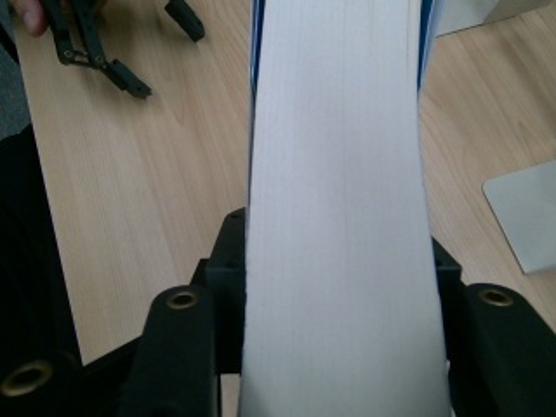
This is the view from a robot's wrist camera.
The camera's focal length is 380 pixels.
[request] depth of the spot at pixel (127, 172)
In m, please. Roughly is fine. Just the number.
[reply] 0.32
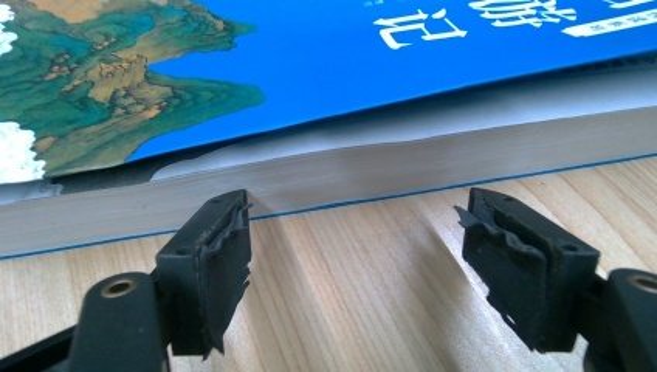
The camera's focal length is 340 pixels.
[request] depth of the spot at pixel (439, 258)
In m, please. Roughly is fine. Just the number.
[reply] 0.11
